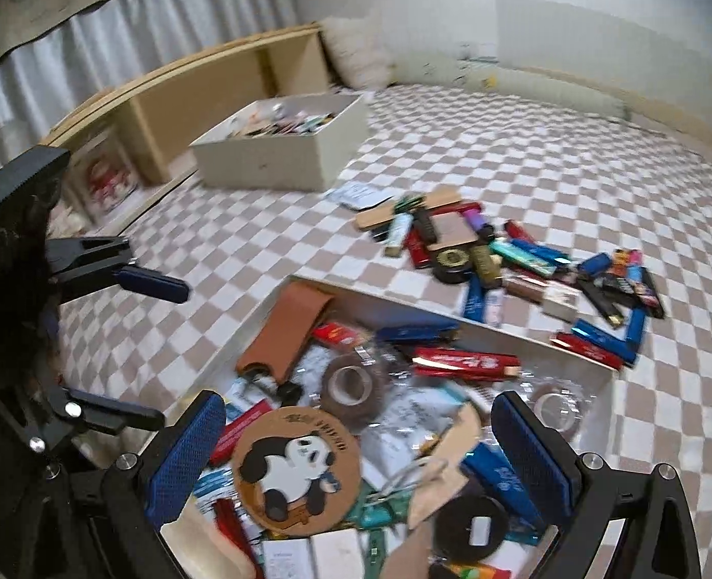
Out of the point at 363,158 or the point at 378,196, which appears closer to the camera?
the point at 378,196

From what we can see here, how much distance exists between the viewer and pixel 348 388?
0.223 m

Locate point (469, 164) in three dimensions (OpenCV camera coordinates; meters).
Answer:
(0.212, -0.237, 0.536)

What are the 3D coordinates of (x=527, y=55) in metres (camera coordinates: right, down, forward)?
(0.626, -0.876, 0.799)

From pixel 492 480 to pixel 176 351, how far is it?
13.27 inches

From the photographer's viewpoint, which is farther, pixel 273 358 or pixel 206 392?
pixel 273 358

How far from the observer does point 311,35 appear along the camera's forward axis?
0.845 meters

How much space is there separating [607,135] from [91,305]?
1.263 metres

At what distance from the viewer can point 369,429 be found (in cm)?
21.0

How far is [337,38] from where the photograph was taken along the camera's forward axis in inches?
32.94

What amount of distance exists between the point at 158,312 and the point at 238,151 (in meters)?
0.340

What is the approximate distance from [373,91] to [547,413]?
44.05 inches

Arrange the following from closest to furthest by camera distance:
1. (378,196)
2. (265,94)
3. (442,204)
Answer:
(442,204)
(378,196)
(265,94)

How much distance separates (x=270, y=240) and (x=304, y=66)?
913 mm

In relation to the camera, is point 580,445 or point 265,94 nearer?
point 580,445

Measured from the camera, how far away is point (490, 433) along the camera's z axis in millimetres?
189

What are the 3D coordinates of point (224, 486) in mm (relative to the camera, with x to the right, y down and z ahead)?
(-102, 150, 193)

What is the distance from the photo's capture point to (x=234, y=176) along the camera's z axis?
1.912ft

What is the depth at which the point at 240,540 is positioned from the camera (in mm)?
158

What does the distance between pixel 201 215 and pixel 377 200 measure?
0.330 meters

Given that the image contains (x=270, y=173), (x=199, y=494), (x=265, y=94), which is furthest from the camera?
(x=265, y=94)

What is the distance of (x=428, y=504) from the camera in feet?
0.536

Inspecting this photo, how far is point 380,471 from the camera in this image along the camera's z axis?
189mm
